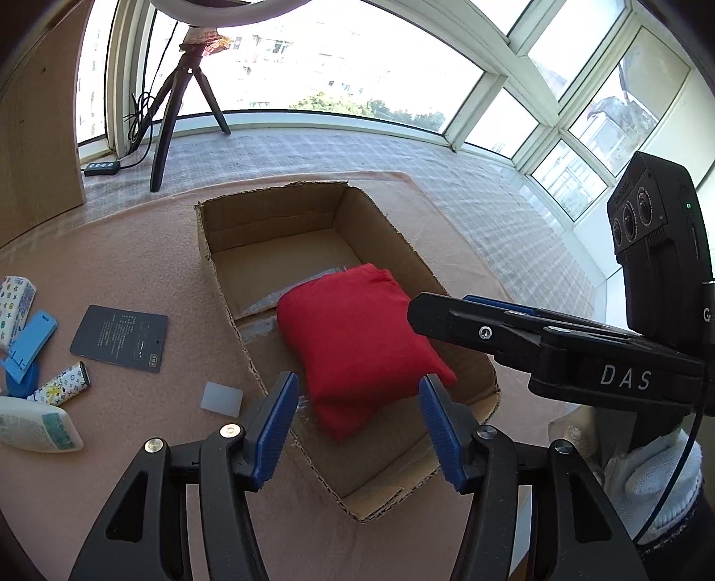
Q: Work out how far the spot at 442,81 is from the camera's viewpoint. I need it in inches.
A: approximately 21.9 in
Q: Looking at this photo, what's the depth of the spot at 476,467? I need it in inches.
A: approximately 2.5 in
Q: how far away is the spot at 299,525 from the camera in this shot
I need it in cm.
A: approximately 14.9 cm
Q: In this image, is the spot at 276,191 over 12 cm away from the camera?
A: yep
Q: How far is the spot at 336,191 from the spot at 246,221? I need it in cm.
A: approximately 10.1 cm
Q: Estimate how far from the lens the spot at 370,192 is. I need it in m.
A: approximately 0.405 m
